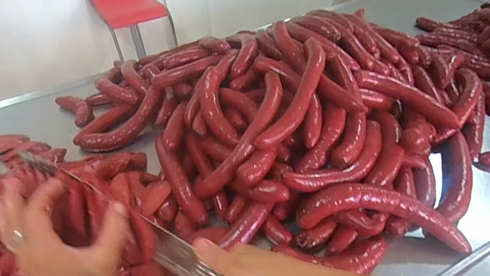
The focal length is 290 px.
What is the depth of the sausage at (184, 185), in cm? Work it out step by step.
Opposite edges: (155, 140), (202, 225)
Actual size ~ 19.3 cm
Apparent size = sqrt((202 - 155)**2 + (225 - 140)**2) = 97 px
Depth = focal length * actual size / apparent size = 290 * 19.3 / 97 = 57.7 cm
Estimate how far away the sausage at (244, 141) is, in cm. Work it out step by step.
Opposite edges: (278, 75), (203, 198)
Actual size ~ 27.6 cm
Apparent size = sqrt((278 - 203)**2 + (198 - 75)**2) = 144 px
Depth = focal length * actual size / apparent size = 290 * 27.6 / 144 = 55.6 cm
